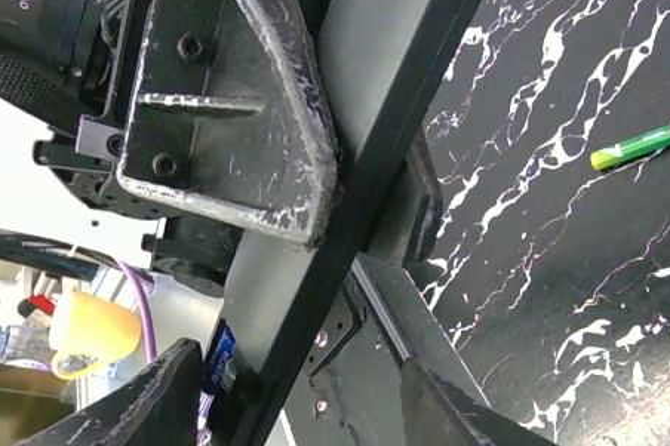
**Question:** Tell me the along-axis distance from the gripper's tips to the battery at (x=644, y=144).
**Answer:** Around 17.6 centimeters.

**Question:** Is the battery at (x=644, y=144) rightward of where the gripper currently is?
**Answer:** Yep.

